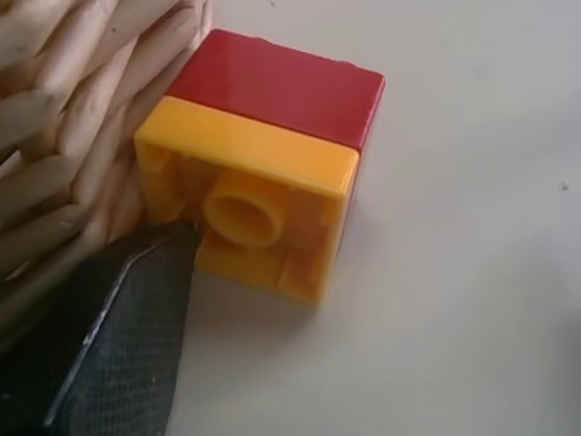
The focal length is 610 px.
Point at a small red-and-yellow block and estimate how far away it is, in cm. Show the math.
Pixel: (266, 188)
Edges: (141, 171), (341, 228)
Size in pixels = √((341 − 141)² + (228 − 171)²) = 208 px
Physical size ≈ 3.3 cm
Distance = focal length × physical size / size in pixels = 610 × 3.3 / 208 = 9.7 cm
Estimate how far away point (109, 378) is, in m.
0.065
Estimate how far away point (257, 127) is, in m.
0.093
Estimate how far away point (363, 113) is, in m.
0.099
